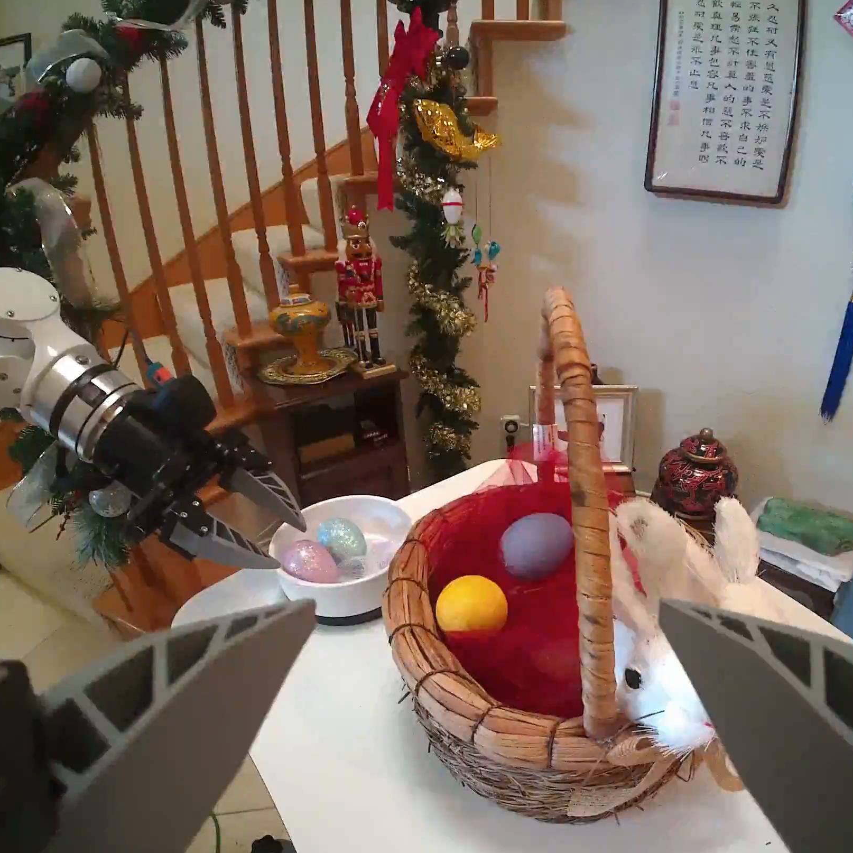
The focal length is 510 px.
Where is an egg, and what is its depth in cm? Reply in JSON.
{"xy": [471, 605], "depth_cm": 28.5}
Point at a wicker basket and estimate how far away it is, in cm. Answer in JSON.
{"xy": [550, 769], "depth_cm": 22.9}
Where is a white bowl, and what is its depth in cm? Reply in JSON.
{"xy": [381, 521], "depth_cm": 53.4}
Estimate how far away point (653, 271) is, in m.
1.410
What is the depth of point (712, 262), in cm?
133.0
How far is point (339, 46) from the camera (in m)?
1.174
